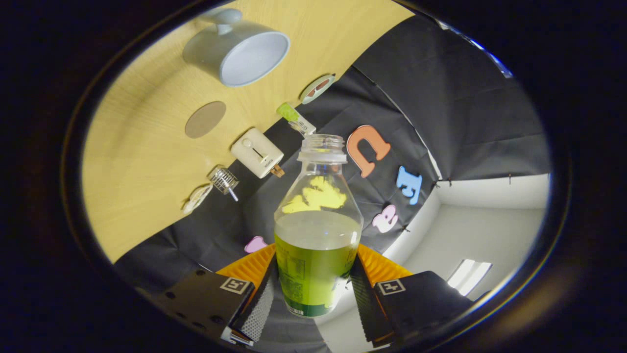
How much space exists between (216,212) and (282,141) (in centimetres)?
57.3

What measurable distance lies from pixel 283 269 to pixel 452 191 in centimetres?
198.2

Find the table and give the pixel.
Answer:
(142, 162)

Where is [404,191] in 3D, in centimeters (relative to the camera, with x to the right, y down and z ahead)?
(69.7, 11.3, 112.7)

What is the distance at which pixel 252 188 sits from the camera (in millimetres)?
769

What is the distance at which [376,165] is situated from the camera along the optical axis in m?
1.003

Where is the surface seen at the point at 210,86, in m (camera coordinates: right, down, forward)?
(-0.196, -0.195, 0.181)

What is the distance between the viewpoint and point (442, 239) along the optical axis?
49.86 inches

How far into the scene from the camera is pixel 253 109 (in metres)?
0.403

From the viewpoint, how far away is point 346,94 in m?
0.823

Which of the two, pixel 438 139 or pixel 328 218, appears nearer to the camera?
pixel 328 218

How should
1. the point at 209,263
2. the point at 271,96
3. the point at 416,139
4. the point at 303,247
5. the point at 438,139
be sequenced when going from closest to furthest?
1. the point at 303,247
2. the point at 271,96
3. the point at 209,263
4. the point at 438,139
5. the point at 416,139

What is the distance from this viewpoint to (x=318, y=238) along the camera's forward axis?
0.086 meters

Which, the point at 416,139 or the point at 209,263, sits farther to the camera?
the point at 416,139

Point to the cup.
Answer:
(245, 54)

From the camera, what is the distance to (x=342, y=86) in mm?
804

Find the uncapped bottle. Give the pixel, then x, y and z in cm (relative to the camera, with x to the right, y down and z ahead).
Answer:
[317, 230], at (0.0, 3.4, 8.7)

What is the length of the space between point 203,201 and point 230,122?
1.920ft

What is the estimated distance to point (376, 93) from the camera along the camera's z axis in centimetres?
87.7

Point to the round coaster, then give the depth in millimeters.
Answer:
[205, 119], 259 millimeters
